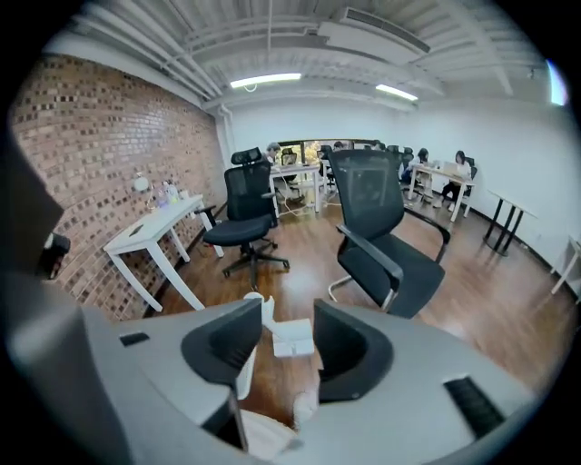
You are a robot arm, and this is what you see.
Is it the case that the spot at 191,277 is closer to the camera than the spot at 300,198? Yes or no?
Answer:
Yes.
Estimate the distance from the camera to the spot at 263,235.
Answer:
35.5 in.
The spot at 284,319 or the spot at 368,186, which one's closer?
Answer:
The spot at 368,186.
what is distance between the spot at 191,277 and the spot at 300,198
Answer:
92.5 in.
Please identify which of the spot at 230,219 and the spot at 176,282 is nearest the camera.
Answer:
The spot at 176,282.
Kindly provide the distance between the spot at 368,186 and the spot at 176,282.
Answer:
51.9 in.
